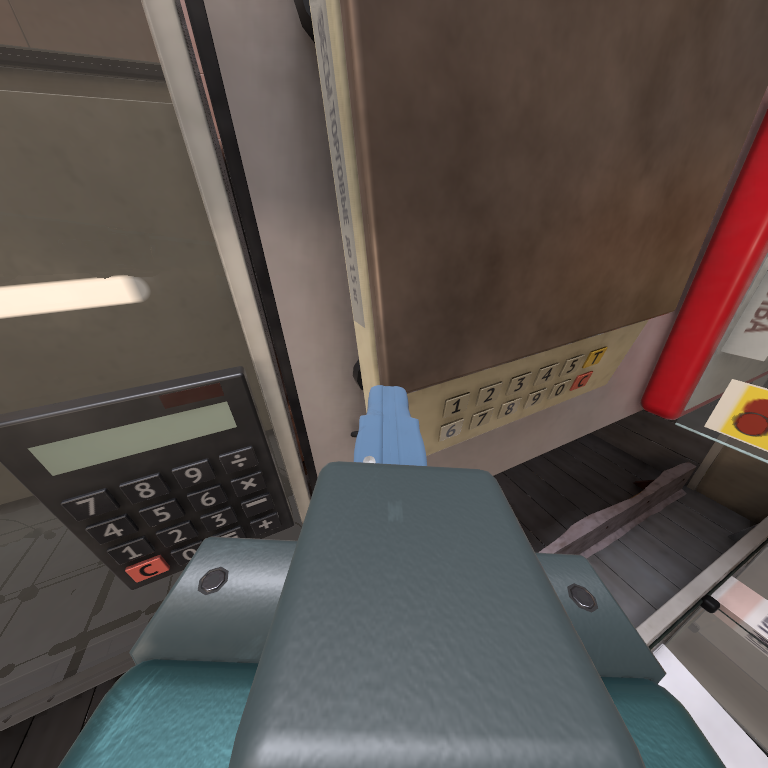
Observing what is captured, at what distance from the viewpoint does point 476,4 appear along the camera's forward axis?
130 millimetres

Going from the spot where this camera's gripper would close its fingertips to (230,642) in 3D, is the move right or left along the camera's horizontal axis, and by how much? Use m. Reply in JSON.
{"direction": "left", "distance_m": 0.025}

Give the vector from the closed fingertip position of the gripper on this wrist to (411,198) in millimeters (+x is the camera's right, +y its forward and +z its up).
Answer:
(13, -15, 111)

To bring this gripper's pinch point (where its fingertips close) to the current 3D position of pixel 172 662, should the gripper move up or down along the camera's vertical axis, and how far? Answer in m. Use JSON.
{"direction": "down", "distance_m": 0.031}

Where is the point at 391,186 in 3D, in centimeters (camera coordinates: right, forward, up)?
(0.4, 14.7, 10.4)

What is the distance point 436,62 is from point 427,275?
0.10m

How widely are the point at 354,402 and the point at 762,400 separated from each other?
2.090ft

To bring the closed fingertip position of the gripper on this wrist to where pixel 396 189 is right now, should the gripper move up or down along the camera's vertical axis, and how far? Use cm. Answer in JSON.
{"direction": "up", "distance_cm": 11.2}

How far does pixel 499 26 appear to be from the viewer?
13.7cm

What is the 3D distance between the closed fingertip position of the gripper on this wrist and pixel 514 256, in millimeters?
136

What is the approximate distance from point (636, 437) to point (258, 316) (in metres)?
1.72

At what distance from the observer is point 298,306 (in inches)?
9.25

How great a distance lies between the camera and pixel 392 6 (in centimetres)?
11.8

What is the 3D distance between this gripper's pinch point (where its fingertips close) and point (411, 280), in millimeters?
75

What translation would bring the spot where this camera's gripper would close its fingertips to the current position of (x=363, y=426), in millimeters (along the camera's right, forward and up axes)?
(-11, -48, -10)

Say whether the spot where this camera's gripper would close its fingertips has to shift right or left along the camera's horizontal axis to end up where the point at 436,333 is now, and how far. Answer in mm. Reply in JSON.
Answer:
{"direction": "right", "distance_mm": 35}

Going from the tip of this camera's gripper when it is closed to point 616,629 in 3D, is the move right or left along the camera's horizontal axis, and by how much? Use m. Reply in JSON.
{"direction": "right", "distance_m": 0.037}

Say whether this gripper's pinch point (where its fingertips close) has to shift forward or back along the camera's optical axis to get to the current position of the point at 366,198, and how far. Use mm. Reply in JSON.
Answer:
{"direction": "back", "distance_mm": 22}

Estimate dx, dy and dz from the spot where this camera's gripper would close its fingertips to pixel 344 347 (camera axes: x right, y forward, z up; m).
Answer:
(-0.040, 0.098, 0.044)

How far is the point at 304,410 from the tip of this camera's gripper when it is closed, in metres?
0.14
